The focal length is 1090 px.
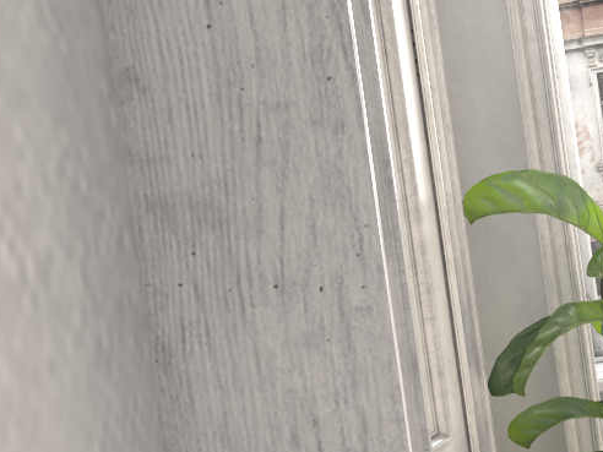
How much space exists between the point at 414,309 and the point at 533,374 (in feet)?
3.08

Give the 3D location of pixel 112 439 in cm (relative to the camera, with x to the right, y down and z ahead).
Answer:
(-3, 4, 20)

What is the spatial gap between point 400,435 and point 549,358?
304 cm

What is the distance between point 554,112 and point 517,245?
403mm

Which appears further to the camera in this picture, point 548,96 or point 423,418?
point 548,96

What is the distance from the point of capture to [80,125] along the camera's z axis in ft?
0.68

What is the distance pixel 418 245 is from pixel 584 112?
1.45 meters

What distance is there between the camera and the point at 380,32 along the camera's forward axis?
2374mm

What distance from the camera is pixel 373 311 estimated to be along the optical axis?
0.74ft

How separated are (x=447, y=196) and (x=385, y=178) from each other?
1.26 meters

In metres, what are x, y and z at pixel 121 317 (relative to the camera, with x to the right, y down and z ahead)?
(-0.04, 0.02, 0.22)

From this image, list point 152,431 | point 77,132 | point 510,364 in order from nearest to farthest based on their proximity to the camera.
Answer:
point 77,132
point 152,431
point 510,364

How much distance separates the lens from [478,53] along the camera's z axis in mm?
3148

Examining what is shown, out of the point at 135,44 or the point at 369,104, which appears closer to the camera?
the point at 135,44

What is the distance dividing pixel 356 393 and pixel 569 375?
10.00ft

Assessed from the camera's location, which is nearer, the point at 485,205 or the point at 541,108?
the point at 485,205

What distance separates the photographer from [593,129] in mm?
3605

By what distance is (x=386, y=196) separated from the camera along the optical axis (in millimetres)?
1305

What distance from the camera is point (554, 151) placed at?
312 centimetres

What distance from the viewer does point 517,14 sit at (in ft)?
10.2

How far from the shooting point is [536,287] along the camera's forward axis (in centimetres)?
316

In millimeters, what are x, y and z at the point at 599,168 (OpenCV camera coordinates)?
(1002, -193, 3609)

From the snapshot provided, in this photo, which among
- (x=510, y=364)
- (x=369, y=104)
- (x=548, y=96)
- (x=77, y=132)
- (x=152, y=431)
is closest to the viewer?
(x=77, y=132)
